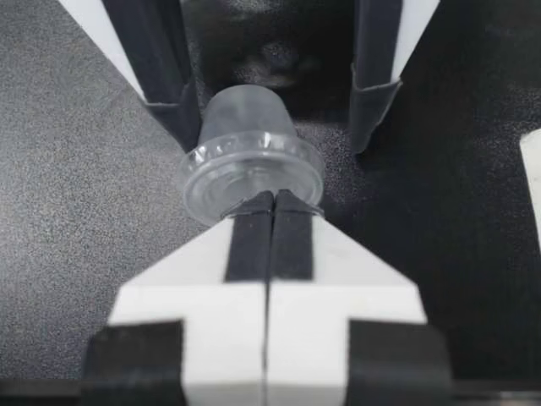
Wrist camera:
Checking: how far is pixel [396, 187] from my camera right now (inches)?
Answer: around 7.2 in
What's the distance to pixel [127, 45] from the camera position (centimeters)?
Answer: around 13.3 cm
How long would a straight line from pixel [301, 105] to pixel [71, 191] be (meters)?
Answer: around 0.097 m
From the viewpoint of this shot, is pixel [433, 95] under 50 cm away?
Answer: yes
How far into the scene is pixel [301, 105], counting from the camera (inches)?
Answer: around 7.8 in
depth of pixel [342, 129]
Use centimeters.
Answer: around 19.1 cm
